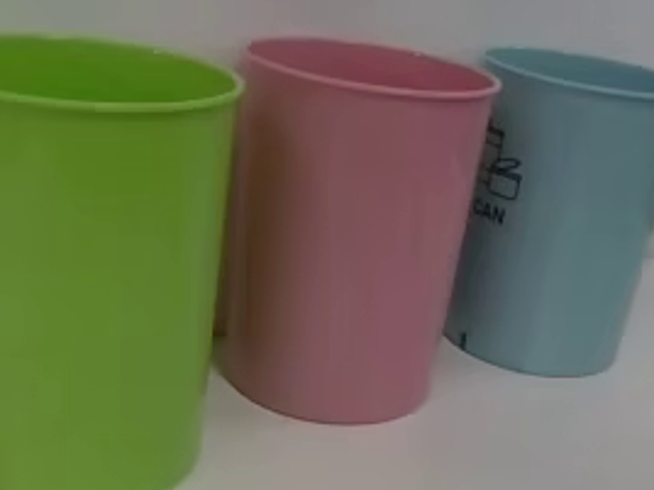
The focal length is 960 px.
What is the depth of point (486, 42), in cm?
72.8
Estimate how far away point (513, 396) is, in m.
0.671
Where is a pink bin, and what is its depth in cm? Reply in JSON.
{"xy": [350, 203], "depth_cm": 53.8}
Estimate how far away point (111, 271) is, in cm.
43.8
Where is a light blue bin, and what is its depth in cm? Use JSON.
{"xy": [569, 186], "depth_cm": 64.1}
